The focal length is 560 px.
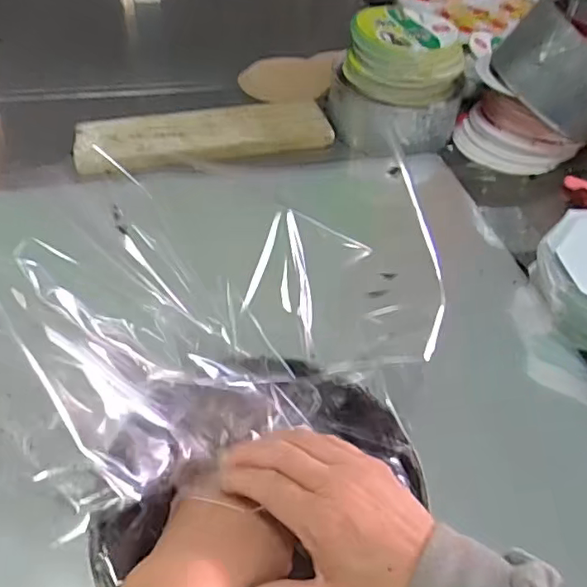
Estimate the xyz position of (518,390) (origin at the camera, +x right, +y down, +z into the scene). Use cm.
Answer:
(23.8, 10.3, 59.6)

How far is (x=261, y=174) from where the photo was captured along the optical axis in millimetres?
689

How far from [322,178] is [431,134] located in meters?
0.18

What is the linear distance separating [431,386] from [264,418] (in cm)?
39.2

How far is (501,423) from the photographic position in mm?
618

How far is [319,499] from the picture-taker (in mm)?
282

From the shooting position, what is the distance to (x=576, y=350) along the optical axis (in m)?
0.54

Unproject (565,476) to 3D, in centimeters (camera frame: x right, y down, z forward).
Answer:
(26.4, 17.8, 54.8)

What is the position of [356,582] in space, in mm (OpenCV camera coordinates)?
(31, 141, 275)

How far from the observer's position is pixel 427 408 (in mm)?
704

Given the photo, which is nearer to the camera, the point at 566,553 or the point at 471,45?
the point at 566,553

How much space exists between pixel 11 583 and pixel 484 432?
0.59m

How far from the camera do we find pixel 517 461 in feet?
1.97

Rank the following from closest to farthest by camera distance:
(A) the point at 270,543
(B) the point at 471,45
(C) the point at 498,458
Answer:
(A) the point at 270,543 < (C) the point at 498,458 < (B) the point at 471,45

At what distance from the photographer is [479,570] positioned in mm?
272

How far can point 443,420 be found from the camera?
2.255 ft

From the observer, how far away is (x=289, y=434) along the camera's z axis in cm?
31.7

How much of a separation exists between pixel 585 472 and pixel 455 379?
0.17 m

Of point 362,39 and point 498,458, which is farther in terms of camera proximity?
point 362,39

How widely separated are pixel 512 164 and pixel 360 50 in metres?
0.26

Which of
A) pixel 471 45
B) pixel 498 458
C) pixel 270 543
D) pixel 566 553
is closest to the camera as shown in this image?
pixel 270 543

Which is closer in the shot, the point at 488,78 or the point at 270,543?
the point at 270,543

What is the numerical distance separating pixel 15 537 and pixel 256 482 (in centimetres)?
54.3
